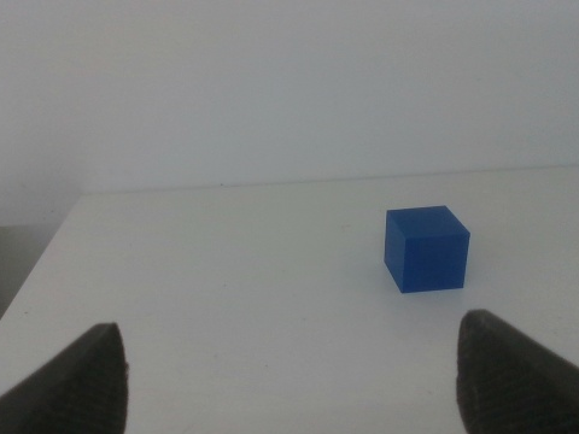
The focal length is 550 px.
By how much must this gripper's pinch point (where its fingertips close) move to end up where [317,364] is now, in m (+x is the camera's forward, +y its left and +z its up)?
(0.253, -0.018, -0.069)

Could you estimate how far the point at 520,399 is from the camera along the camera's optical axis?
9.3cm

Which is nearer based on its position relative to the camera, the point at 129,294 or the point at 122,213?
the point at 129,294

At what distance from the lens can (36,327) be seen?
41.6cm

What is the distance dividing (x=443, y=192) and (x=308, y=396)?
0.338m

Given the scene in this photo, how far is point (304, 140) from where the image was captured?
2.020 ft

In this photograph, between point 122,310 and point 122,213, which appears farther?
point 122,213

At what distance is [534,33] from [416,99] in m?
0.138

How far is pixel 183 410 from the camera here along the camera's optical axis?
0.339 metres

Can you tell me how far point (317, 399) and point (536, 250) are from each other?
26.7cm

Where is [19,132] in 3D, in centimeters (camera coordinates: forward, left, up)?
(58.8, 29.2, 9.2)

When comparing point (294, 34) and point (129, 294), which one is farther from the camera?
point (294, 34)

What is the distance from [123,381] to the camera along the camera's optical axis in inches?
4.58

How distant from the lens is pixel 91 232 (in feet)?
1.829

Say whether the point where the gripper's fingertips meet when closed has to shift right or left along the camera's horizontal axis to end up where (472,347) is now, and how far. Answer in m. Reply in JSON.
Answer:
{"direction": "right", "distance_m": 0.035}

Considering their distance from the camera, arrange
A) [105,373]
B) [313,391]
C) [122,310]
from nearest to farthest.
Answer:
[105,373], [313,391], [122,310]

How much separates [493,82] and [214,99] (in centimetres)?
30.8

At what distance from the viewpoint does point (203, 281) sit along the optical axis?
0.466 metres

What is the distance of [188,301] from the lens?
0.440m

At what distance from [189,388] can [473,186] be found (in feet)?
1.335

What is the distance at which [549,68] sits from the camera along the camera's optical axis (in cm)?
60.9

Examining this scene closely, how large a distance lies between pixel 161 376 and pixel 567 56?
538mm

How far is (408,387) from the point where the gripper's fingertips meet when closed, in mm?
256

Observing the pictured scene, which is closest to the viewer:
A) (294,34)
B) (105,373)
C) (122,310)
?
(105,373)

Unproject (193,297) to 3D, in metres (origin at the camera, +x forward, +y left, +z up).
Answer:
(0.445, 0.078, -0.066)

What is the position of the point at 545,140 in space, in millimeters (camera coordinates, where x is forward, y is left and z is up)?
(649, -299, 90)

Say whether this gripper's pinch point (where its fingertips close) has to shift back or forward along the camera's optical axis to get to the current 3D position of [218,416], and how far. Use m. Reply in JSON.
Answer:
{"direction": "forward", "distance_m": 0.215}
